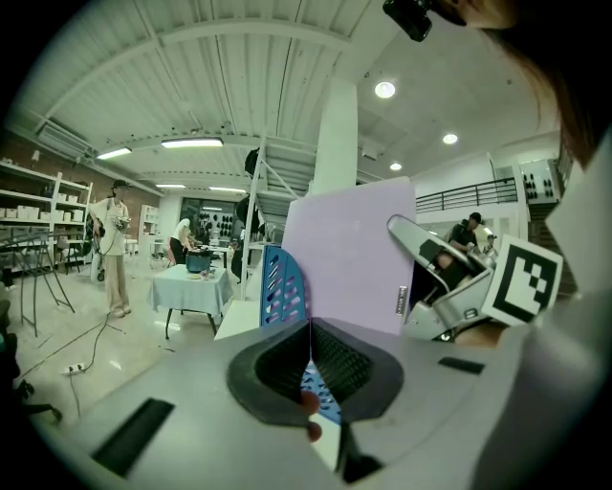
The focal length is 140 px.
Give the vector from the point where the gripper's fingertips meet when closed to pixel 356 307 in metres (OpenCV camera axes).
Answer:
(0.057, 0.030, 0.072)

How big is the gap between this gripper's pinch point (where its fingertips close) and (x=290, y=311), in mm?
141

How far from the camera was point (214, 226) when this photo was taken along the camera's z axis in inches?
172.30

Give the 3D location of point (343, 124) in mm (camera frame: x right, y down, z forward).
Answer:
(273, -931, 894)

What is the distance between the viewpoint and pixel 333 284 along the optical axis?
0.208 m

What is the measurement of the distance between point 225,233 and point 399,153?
310.58 inches

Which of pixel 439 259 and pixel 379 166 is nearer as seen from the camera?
pixel 439 259

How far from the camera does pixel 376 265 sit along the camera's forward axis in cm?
17.3

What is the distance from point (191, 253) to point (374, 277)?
1665 millimetres

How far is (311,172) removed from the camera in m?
1.497

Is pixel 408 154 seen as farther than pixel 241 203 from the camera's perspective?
Yes

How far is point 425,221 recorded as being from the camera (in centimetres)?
510.0

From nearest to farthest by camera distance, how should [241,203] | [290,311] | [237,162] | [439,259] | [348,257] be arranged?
[439,259] < [348,257] < [290,311] < [241,203] < [237,162]

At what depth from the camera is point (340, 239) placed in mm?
209

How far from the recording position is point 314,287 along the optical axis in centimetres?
22.7

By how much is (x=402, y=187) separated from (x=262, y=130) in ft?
9.159

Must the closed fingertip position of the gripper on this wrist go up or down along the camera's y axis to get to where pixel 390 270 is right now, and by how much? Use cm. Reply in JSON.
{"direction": "up", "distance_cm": 2.4}

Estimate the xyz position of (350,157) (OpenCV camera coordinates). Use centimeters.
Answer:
(30.3, -63.9, 91.6)

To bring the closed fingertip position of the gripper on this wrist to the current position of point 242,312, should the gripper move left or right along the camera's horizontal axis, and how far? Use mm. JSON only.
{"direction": "left", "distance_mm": 297}

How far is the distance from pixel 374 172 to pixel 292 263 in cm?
792.0

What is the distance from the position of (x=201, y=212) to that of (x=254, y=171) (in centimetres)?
469.5

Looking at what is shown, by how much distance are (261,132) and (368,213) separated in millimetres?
2831

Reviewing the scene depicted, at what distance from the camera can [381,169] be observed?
6294mm

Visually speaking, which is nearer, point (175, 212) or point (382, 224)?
point (382, 224)

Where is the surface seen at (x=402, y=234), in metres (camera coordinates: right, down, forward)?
(0.106, -0.013, 0.145)

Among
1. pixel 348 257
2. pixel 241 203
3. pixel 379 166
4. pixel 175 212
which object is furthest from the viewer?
pixel 379 166

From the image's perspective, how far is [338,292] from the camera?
0.659ft
